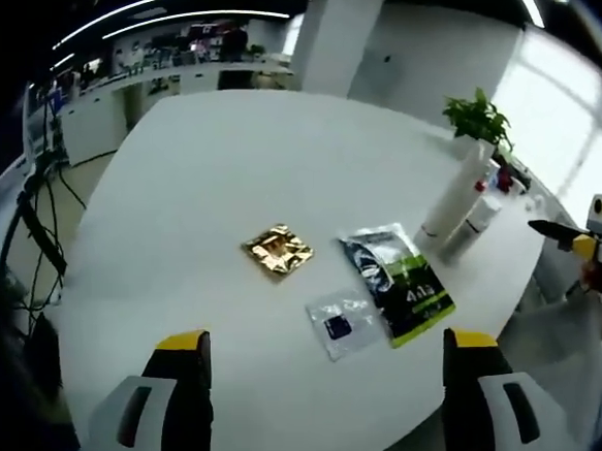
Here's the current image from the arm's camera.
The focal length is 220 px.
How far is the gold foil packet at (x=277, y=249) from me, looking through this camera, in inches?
9.9

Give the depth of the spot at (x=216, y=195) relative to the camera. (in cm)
30.1

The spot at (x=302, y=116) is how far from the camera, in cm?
63.5

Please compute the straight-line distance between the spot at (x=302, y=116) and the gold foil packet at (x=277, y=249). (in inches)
21.1

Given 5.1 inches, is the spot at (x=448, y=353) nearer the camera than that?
Yes.

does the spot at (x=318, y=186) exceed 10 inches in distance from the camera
Yes.

